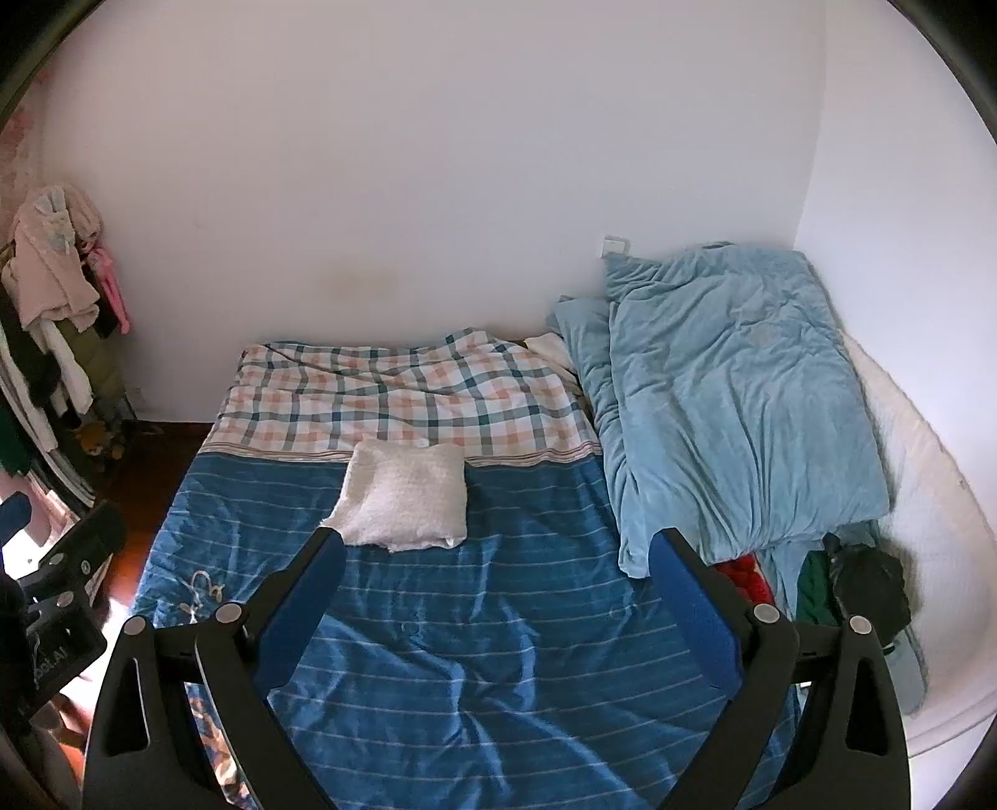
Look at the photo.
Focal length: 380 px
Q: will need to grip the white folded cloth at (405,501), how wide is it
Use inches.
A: Looks like 10 inches.
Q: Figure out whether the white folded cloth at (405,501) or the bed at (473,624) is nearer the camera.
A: Pretty sure it's the bed.
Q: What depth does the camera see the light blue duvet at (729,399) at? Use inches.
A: It's about 31 inches away.
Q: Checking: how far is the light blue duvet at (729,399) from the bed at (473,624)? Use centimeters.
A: About 75 centimeters.
